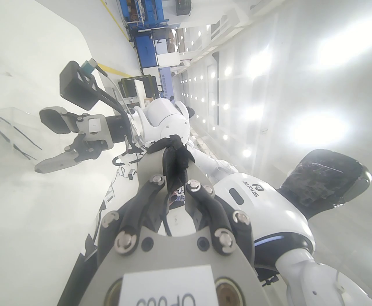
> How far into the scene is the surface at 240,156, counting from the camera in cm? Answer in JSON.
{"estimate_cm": 561}
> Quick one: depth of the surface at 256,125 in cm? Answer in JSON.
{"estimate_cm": 463}
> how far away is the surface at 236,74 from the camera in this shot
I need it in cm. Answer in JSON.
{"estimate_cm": 500}
